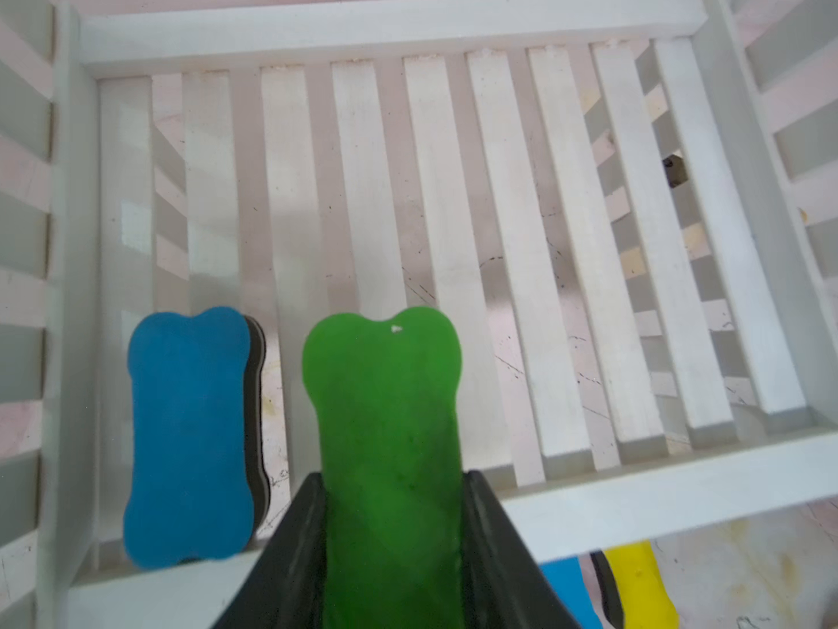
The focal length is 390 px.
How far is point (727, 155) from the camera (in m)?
0.176
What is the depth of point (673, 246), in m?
0.166
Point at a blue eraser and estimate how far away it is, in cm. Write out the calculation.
Location: (188, 510)
Edges: (134, 439), (245, 436)
Span in the image = √((245 − 134)² + (439 − 436)²) = 111 px
Real span ≈ 3.3 cm
Depth = focal length × real span ÷ span in the image = 390 × 3.3 ÷ 111 = 11.6 cm
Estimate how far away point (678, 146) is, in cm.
17.8
